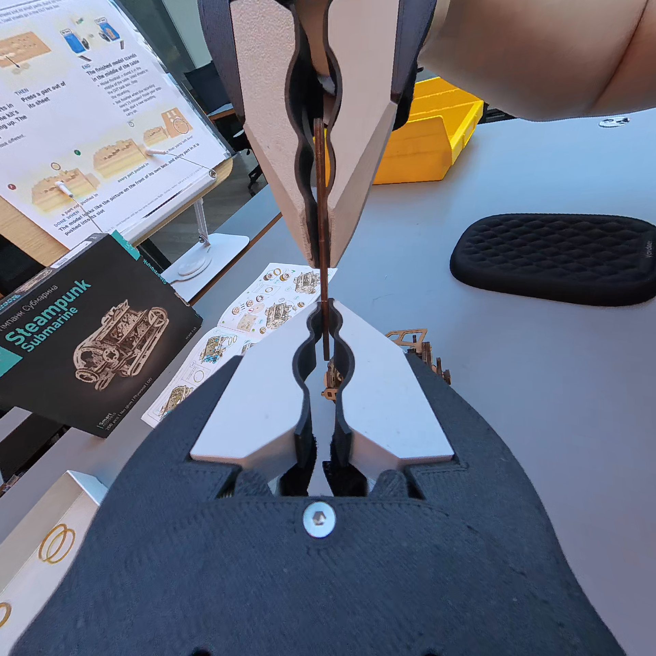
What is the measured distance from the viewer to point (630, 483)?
18.0 cm

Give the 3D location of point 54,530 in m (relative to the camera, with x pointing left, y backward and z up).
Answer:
(0.287, -0.289, -0.212)

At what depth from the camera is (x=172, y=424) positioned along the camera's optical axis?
0.07 m

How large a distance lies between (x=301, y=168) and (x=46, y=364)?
34.9 centimetres

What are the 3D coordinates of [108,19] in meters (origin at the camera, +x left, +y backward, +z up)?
(0.303, -0.380, 0.425)

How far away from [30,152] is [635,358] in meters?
0.67

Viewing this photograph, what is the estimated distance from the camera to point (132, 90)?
0.40 metres

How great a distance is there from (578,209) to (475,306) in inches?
7.85

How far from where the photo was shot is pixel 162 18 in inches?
136.50

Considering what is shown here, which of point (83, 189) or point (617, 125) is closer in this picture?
point (83, 189)

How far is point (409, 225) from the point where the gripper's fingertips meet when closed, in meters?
0.34

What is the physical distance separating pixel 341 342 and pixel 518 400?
0.21m

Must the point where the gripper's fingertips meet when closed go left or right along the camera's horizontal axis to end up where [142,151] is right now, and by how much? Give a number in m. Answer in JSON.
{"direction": "left", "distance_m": 0.277}

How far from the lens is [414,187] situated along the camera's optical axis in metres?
0.50

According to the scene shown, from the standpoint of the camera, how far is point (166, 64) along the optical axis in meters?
0.43

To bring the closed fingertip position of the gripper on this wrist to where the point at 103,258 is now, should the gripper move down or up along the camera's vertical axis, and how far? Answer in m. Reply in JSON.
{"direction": "up", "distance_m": 0.064}

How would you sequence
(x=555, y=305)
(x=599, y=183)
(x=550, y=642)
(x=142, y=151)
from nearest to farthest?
1. (x=550, y=642)
2. (x=555, y=305)
3. (x=599, y=183)
4. (x=142, y=151)

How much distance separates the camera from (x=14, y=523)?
31.2 cm

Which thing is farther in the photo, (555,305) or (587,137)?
(587,137)

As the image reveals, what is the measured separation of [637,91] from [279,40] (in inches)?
11.63

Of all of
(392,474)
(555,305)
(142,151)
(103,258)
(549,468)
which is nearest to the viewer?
(392,474)

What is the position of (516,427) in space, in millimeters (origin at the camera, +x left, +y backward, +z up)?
(-150, -219, -79)

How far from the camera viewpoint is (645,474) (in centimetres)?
18.0

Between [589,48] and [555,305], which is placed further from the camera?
[555,305]

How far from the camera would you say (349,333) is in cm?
10.6

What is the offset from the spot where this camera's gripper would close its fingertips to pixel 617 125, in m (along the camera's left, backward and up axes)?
(-0.450, -0.275, 0.300)

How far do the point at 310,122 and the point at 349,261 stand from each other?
298 millimetres
